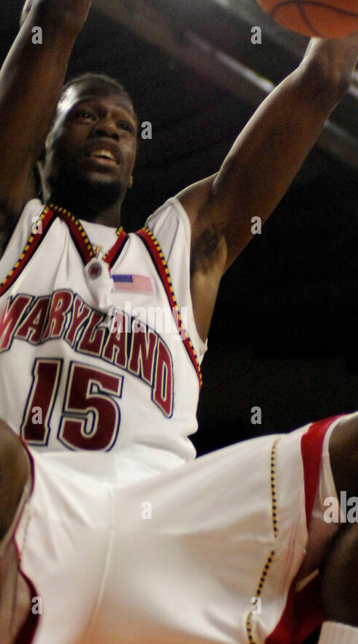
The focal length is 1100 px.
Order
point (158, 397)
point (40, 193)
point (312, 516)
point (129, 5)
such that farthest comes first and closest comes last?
1. point (129, 5)
2. point (40, 193)
3. point (158, 397)
4. point (312, 516)

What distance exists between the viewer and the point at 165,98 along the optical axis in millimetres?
6012

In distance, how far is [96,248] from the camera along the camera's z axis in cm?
219

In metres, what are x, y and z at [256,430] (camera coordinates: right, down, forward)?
(0.60, 0.84, 8.46)

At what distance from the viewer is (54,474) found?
64.1 inches

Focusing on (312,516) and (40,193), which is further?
(40,193)

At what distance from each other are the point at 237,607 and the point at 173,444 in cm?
34

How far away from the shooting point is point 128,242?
224 cm

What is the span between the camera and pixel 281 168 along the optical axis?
2.36 meters

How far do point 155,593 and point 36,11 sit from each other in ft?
3.87

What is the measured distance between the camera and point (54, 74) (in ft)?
6.98

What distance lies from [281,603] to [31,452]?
0.47m

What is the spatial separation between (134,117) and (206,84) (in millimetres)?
3644

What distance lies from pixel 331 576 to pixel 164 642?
0.29 metres

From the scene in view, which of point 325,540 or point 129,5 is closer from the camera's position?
point 325,540

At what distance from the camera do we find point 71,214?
227 cm

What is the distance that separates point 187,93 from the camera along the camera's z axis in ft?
19.6

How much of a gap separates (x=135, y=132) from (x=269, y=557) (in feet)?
3.50

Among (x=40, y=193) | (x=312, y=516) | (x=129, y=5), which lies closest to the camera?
(x=312, y=516)

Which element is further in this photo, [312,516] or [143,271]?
[143,271]

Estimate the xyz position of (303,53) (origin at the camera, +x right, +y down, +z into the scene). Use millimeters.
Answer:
(609, -1311, 5449)

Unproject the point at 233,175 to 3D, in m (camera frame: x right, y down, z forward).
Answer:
(0.12, -0.32, 2.39)

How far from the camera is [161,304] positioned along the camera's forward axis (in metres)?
2.13
